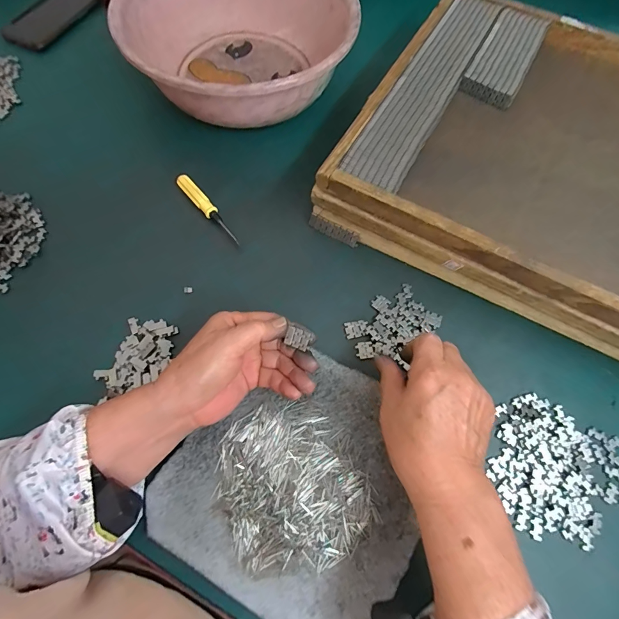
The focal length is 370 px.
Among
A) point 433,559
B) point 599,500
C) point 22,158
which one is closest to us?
point 433,559

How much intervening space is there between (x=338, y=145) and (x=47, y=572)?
42.1 centimetres

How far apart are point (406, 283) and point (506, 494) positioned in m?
0.22

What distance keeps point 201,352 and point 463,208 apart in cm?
30.1

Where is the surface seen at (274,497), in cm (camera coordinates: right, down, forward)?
(-3.0, 15.7, 30.8)

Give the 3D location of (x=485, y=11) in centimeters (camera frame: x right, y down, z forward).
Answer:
(23.3, -39.4, 48.9)

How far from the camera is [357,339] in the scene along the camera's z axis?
1.246 ft

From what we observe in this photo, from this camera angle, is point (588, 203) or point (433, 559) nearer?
point (433, 559)

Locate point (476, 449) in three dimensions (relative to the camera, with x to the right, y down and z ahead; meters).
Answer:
(0.118, 0.100, 0.262)

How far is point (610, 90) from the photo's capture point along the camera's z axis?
0.47m

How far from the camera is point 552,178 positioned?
40.6 centimetres

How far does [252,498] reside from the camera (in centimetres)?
30.8

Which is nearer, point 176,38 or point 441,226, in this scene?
point 441,226

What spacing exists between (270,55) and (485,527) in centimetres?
63.9

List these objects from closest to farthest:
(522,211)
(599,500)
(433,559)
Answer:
(433,559), (599,500), (522,211)

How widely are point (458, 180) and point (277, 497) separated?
0.36m

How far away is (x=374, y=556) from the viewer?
0.30 meters

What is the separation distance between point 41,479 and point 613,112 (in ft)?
2.25

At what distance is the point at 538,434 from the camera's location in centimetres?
34.4

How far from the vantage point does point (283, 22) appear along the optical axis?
566 millimetres

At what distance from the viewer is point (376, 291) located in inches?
15.94

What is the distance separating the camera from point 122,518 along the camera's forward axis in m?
0.25

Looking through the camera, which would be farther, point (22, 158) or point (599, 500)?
point (22, 158)
